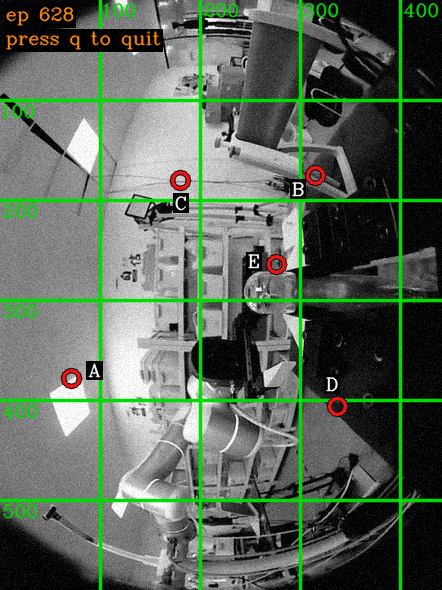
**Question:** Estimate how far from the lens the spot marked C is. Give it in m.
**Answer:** 2.36

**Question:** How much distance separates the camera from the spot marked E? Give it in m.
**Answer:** 2.20

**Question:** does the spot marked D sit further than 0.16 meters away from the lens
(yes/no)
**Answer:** Yes

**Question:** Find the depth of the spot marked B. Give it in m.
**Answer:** 0.25

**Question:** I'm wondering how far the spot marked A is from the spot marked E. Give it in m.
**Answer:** 2.79

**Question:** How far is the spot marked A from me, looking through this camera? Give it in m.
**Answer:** 1.61

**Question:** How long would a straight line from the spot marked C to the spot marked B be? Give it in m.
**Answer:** 2.59

